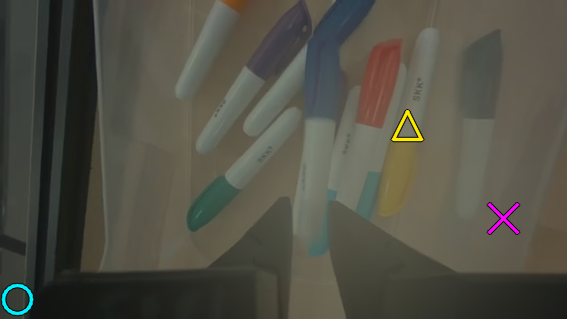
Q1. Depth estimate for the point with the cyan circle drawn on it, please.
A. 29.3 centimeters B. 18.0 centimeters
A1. B. 18.0 centimeters

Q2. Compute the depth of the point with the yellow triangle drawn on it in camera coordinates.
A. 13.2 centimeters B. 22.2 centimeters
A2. A. 13.2 centimeters

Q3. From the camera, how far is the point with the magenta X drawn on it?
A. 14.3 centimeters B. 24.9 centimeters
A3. A. 14.3 centimeters

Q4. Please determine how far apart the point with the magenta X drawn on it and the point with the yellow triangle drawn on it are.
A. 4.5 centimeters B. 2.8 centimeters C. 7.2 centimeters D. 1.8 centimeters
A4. C. 7.2 centimeters

